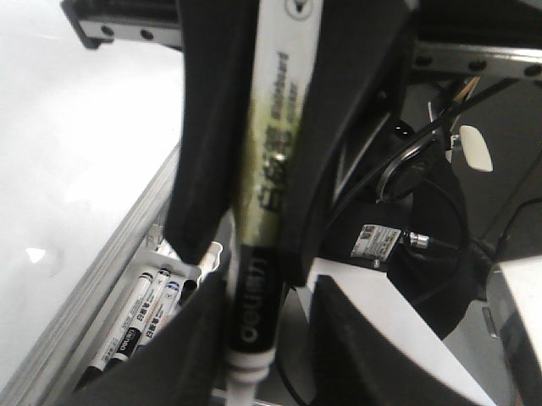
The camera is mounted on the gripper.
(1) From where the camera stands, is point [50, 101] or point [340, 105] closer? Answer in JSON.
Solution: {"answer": "point [340, 105]"}
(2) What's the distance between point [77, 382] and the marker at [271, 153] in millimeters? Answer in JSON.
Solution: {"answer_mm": 377}
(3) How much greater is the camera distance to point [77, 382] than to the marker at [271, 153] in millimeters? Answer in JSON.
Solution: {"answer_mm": 282}
